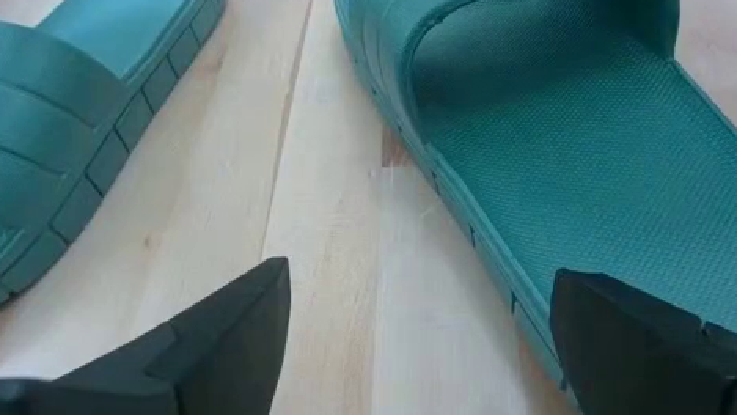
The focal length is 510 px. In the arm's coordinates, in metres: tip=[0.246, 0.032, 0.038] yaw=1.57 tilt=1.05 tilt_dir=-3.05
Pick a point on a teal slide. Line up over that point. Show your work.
Teal slide: pixel (10, 107)
Going straight down, the gripper lands at: (434, 370)
Gap right in the image ≈ -0.150 m
Gap up in the image ≈ 0.088 m
Image right, in the arm's axes = (cos(yaw), sin(yaw)) = (cos(1.57), sin(1.57)) = (0.001, 1.000)
Image up, in the arm's axes = (-sin(yaw), cos(yaw)) = (-1.000, 0.001)
Move = gap right × image right + gap up × image up = -0.150 × (0.001, 1.000) + 0.088 × (-1.000, 0.001) = (-0.088, -0.150) m
New position = tip + move = (0.246, 0.032) + (-0.088, -0.150) = (0.158, -0.118) m
Length of the move = √((-0.088)² + (-0.150)²) = 0.174 m
Lined up to begin with (within 0.02 m)? 0.174 ≥ 0.02, so no
